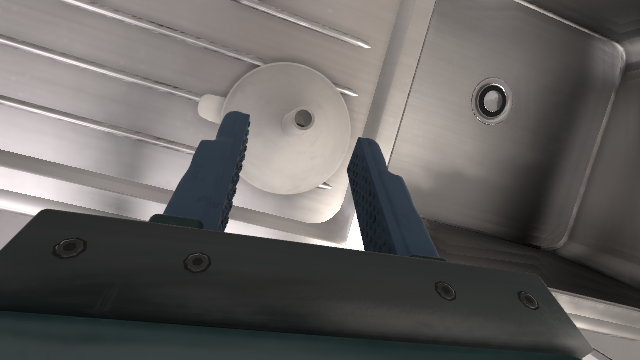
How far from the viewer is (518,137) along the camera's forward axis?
0.638m

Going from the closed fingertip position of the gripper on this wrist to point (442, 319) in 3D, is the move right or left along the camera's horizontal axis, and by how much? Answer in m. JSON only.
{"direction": "right", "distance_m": 0.032}

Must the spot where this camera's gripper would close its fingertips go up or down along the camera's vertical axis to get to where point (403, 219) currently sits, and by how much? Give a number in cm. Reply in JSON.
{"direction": "down", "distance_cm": 3.1}

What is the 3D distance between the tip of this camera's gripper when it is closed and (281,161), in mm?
90

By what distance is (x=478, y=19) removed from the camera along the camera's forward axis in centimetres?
59.6

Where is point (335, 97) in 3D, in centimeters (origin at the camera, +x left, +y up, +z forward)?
(-1.3, 7.1, 27.1)

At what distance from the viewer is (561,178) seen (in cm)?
66.5

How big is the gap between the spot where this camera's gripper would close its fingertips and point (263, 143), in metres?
0.087

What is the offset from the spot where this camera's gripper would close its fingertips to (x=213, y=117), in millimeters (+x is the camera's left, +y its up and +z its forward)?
(82, 36, 118)

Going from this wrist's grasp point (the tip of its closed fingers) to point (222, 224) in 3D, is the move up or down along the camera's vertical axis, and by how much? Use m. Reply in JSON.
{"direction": "down", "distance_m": 0.030}

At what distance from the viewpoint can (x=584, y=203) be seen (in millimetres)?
667

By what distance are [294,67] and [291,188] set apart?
10.3cm

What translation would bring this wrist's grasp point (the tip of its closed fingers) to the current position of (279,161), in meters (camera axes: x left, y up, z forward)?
(0.022, -0.003, 0.088)

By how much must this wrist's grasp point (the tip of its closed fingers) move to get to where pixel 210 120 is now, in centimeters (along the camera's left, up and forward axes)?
(8.5, 3.3, 11.8)

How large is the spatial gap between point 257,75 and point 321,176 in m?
0.100

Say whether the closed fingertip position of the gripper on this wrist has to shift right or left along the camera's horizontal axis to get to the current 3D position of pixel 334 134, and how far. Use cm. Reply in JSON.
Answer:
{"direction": "right", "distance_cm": 2.1}

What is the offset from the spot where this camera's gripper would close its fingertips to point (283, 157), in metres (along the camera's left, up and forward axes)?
(0.018, -0.001, 0.083)

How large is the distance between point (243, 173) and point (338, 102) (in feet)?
0.335

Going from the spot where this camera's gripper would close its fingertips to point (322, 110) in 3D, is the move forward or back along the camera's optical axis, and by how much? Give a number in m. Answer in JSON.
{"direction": "forward", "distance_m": 0.089}

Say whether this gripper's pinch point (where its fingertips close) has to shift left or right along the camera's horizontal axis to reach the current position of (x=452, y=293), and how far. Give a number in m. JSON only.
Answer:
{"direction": "right", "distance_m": 0.037}
